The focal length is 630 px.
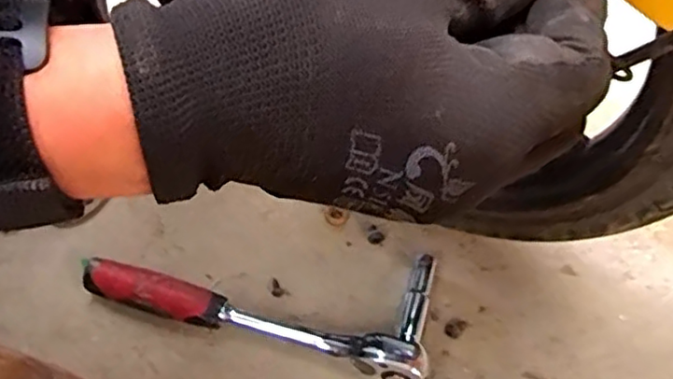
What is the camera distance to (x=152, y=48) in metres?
0.149

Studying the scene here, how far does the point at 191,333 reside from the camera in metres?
0.454

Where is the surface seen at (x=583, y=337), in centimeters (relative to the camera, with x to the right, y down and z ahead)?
(17.7, 10.6, 46.9)

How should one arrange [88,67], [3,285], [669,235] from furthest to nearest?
[669,235] > [3,285] > [88,67]

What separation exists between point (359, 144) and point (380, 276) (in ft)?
1.108

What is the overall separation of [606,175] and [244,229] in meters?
0.269

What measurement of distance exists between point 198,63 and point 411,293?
33.6cm

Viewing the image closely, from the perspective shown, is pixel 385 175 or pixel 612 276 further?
pixel 612 276

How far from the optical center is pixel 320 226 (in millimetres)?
504

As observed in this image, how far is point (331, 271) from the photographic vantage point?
0.487 m

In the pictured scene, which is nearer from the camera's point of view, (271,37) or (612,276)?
(271,37)

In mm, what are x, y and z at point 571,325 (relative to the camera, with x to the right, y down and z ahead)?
(170, 99, 473)

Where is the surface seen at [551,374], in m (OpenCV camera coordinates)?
(0.148, 0.129, 0.451)

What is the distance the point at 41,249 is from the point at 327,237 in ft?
0.728

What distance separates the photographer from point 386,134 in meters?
0.158

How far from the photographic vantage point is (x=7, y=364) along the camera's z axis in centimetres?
36.1

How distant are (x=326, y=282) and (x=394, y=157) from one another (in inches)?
13.07

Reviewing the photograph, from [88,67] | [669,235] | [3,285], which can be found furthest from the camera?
[669,235]

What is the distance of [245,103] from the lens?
0.156 metres

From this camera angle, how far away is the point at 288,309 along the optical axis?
471mm

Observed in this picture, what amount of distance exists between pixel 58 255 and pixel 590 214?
374mm

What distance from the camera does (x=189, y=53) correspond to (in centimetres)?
15.3

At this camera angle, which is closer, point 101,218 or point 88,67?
point 88,67
